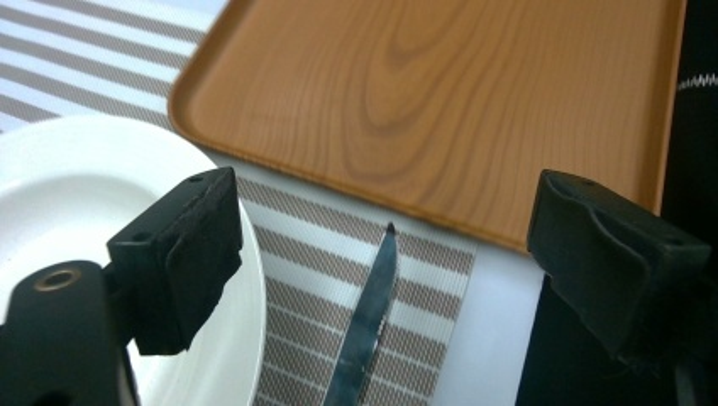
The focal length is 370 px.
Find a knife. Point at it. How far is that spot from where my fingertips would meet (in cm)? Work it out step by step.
Where the fingertips would meet: at (391, 209), depth ≈ 11.2 cm
Knife: at (368, 327), depth ≈ 17.1 cm
Ahead = object depth - fingertip depth = 17.1 - 11.2 = 5.9 cm
Right of the fingertips ≈ -0.6 cm
Down from the fingertips ≈ 5.6 cm
Distance = √(ahead² + right² + down²) = √(5.9² + (-0.6)² + 5.6²) = 8.2 cm
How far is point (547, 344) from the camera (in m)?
0.16
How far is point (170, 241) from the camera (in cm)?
7.0
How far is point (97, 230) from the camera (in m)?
0.20
